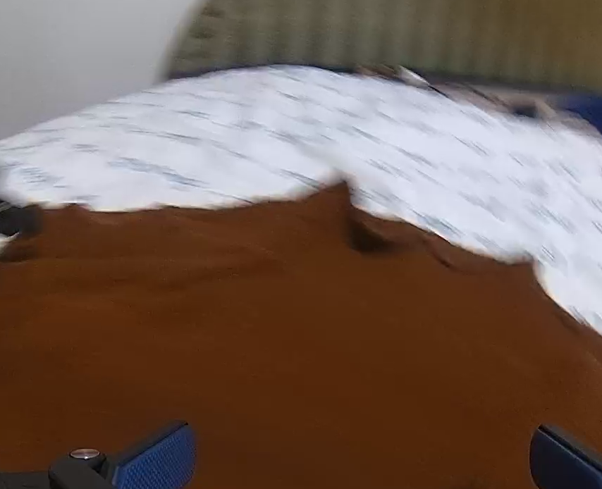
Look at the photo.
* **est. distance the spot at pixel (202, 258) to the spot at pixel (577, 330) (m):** 0.22
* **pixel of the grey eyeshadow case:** Not in the image.
